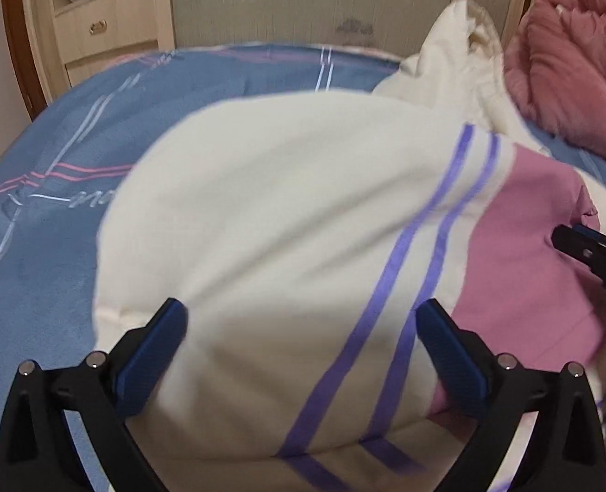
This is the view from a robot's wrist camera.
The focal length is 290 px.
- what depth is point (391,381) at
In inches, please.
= 3.9
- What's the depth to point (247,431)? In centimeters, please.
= 8.8
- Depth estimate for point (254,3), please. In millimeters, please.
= 484
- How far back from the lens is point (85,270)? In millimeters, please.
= 142
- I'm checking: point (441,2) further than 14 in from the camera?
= yes
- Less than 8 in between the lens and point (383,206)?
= yes
